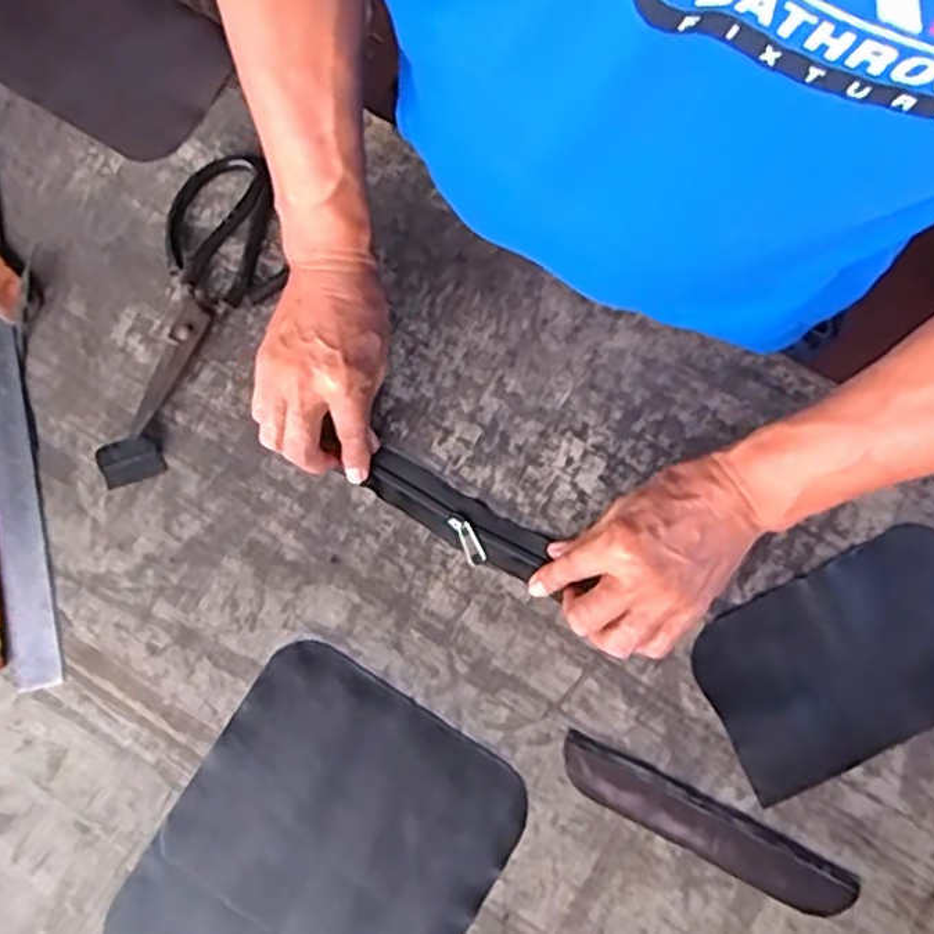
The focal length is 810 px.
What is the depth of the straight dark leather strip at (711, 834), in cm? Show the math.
Edges: (564, 751), (850, 905)
Real size ≈ 19.6 cm
Size in the image = sqrt((850 - 564)^2 + (905 - 751)^2) = 325 px
Distance = focal length * real size / size in the image = 810 * 19.6 / 325 = 48.8 cm
